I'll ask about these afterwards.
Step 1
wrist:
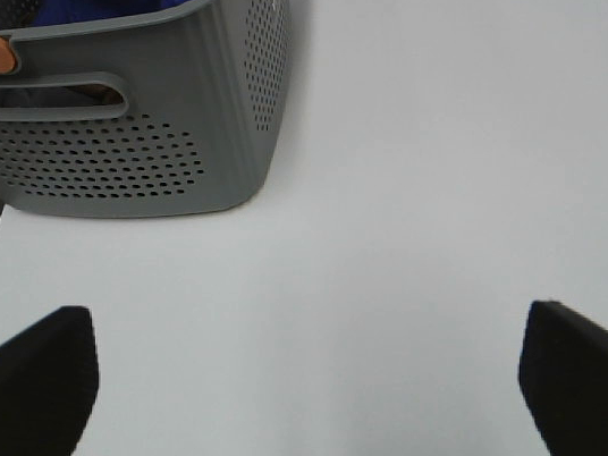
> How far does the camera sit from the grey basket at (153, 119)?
I'd say 14.5 inches.
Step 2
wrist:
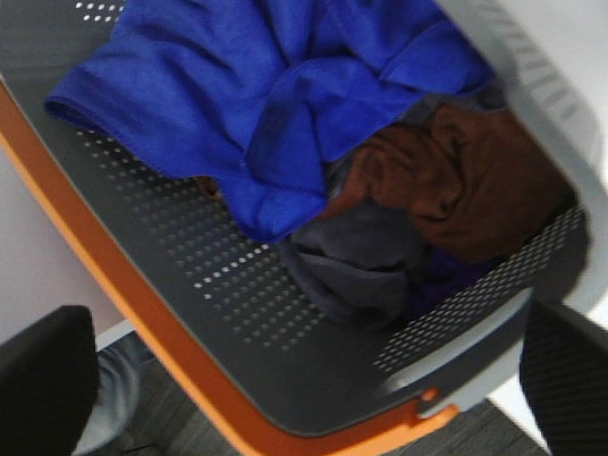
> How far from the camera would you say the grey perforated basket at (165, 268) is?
I'd say 15.3 inches.
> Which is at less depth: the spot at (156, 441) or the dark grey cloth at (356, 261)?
The dark grey cloth at (356, 261) is the nearer one.
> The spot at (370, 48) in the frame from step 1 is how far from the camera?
It's 22.7 inches away.
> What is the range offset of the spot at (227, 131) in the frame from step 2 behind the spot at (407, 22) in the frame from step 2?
2.2 inches, approximately.
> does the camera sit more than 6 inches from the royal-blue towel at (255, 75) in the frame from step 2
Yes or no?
Yes.
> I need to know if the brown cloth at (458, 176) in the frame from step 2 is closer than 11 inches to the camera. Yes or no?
No.
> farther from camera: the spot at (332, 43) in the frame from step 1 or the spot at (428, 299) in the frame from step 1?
The more distant is the spot at (332, 43) in the frame from step 1.
